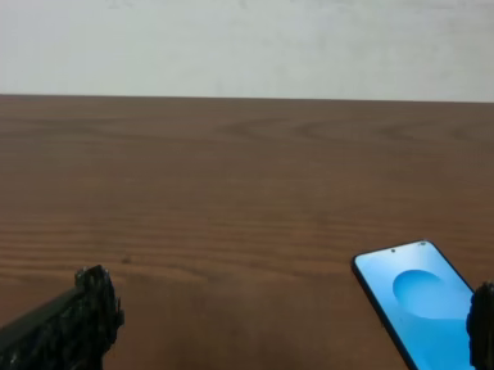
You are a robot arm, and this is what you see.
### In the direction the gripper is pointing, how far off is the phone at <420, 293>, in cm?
16.0 centimeters

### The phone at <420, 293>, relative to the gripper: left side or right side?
right

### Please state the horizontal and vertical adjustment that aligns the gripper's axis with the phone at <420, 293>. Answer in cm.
right by 9.4 centimeters, then down by 15.2 centimeters

